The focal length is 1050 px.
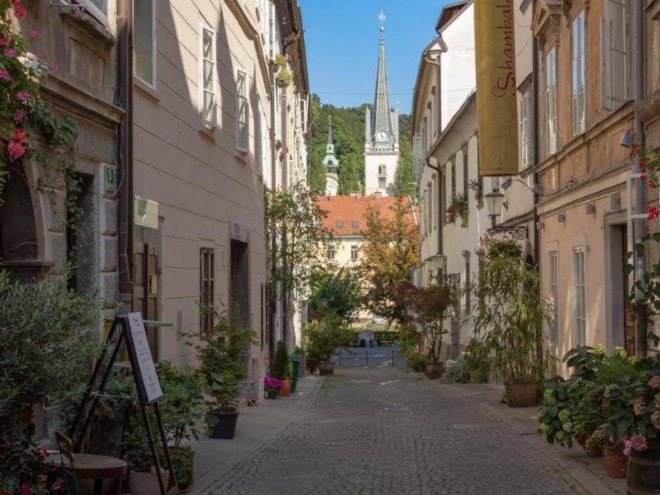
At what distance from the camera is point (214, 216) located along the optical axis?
47.5 feet

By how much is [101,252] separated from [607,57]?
6.20 metres

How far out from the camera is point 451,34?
31.3m

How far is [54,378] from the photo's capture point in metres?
5.50

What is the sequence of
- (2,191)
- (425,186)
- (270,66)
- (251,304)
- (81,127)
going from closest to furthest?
(2,191), (81,127), (251,304), (270,66), (425,186)

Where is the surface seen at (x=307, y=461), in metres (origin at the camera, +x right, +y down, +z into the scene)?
(-0.22, 2.15, 10.64)

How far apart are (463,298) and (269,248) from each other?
7.08m

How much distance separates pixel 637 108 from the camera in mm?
10768

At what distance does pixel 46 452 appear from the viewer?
6.17 metres

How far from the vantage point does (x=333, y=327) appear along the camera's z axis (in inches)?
1250

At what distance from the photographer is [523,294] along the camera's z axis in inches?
630

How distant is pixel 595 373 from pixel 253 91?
10515 millimetres

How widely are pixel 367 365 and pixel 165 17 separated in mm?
29301

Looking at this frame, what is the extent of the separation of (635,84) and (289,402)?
998 centimetres

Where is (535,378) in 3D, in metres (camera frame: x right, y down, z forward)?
(3.13, 2.00, 15.87)

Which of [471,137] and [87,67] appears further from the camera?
[471,137]

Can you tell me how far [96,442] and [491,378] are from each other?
603 inches

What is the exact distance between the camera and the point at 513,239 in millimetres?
19536

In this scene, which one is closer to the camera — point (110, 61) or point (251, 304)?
point (110, 61)

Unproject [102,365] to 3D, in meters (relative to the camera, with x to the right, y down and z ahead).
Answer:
(-1.69, 0.88, 7.95)

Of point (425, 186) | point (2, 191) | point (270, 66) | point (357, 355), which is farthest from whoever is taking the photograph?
point (357, 355)

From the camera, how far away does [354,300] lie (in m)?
48.5

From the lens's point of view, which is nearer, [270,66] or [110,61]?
[110,61]
